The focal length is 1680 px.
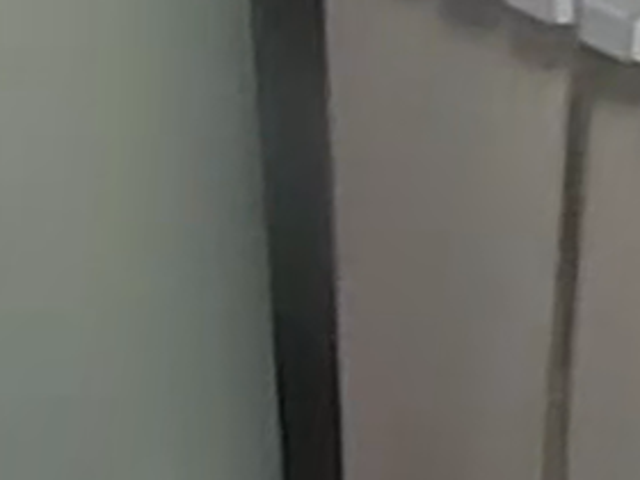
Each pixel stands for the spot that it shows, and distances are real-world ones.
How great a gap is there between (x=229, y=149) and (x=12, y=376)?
251 millimetres

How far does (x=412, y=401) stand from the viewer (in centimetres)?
149.4

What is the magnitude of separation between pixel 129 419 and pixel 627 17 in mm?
590

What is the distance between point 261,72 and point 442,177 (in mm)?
184

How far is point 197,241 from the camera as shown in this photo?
54.37 inches

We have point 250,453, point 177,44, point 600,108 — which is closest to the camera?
point 600,108

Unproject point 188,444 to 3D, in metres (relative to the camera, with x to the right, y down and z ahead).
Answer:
(-0.115, 0.181, 1.502)

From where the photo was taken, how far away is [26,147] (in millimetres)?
1296

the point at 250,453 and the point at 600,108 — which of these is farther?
the point at 250,453

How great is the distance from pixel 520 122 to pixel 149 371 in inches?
14.90

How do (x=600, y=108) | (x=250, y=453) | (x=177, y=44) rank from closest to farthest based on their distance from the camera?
(x=600, y=108), (x=177, y=44), (x=250, y=453)

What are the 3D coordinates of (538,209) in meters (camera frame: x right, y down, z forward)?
(0.180, -0.026, 1.386)

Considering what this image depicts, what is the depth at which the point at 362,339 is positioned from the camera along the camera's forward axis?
145.3 cm

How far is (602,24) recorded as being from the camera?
1.11 m

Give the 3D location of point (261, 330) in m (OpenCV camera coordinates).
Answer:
(-0.049, 0.077, 1.444)

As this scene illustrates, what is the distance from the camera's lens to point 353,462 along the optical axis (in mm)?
1541

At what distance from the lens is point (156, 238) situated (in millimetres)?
1374

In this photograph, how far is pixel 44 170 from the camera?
131.7cm

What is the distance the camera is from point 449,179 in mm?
1377

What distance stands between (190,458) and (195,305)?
0.17m

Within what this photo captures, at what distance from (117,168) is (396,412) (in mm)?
342

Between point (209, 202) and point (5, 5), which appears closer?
point (5, 5)
